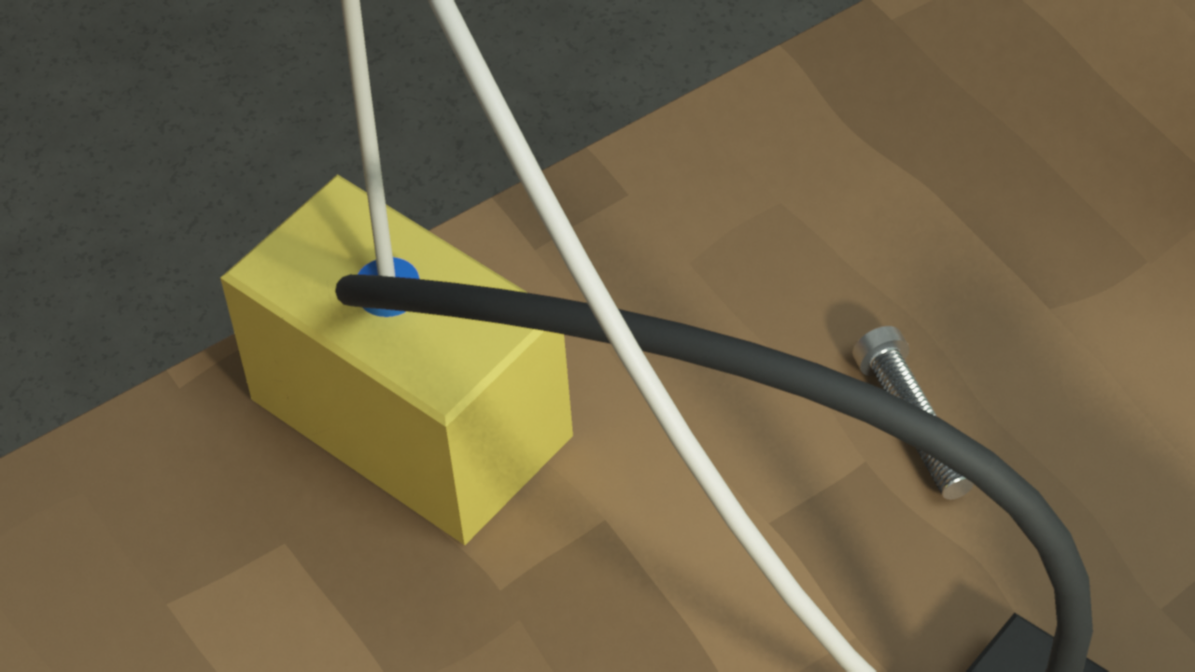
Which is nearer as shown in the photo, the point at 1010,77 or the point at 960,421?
the point at 960,421

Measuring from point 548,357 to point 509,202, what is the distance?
0.425 ft

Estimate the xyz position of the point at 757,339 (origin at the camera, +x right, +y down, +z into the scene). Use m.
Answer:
(0.057, 0.001, 0.898)

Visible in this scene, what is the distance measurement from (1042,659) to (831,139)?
249 mm

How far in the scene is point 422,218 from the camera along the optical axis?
2102 millimetres

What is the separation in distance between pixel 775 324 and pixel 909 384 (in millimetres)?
61

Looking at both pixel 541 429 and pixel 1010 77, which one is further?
pixel 1010 77

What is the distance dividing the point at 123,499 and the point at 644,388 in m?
0.314

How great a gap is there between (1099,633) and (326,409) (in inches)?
10.44

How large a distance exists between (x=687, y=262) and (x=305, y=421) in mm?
153

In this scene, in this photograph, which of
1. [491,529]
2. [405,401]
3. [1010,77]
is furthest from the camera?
[1010,77]

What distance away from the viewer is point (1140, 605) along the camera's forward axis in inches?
32.43

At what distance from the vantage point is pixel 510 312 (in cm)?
69.4

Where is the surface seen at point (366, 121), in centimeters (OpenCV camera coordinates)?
(-7.2, -6.6, 78.3)

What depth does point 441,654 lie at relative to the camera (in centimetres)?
82.4

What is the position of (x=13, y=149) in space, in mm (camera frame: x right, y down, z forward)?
(-501, -160, 2171)

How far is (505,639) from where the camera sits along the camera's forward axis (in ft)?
2.711

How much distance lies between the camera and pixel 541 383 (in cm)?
83.2

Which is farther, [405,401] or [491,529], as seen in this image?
[491,529]

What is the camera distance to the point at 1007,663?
784 mm

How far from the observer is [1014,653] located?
0.786 m

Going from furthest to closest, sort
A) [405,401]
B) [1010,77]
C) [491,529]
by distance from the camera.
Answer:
[1010,77] → [491,529] → [405,401]

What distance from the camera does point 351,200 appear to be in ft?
2.791
